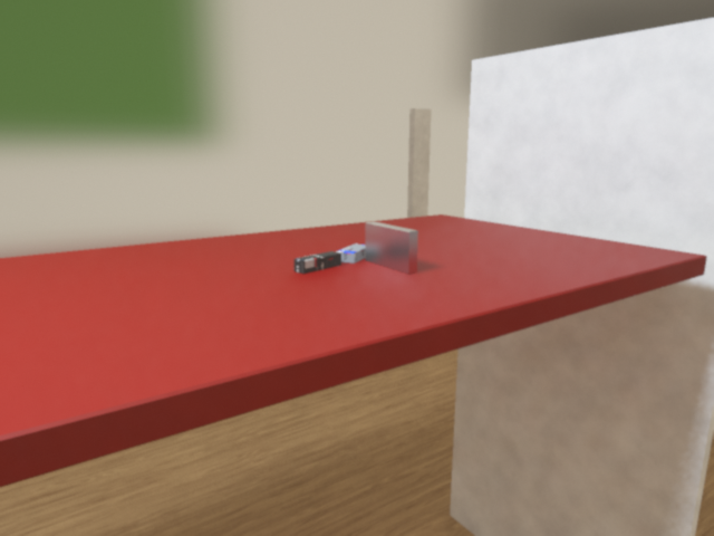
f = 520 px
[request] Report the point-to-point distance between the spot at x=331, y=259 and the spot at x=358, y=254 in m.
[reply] 0.050 metres
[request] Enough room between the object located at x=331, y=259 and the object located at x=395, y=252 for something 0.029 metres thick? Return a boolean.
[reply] true
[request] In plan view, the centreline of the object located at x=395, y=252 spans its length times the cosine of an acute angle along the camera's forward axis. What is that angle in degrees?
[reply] 34°
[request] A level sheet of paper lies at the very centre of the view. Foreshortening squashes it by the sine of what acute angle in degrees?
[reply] 13°
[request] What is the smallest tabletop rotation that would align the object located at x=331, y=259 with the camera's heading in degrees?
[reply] 43°
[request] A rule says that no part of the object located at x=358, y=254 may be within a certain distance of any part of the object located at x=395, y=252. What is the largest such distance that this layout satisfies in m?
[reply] 0.007 metres
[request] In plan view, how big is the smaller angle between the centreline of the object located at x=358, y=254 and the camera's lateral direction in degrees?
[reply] 66°
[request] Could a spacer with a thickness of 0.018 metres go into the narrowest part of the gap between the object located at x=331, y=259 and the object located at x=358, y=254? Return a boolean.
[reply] false
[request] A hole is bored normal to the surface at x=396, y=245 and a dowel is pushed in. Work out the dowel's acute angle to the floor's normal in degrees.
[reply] 90°
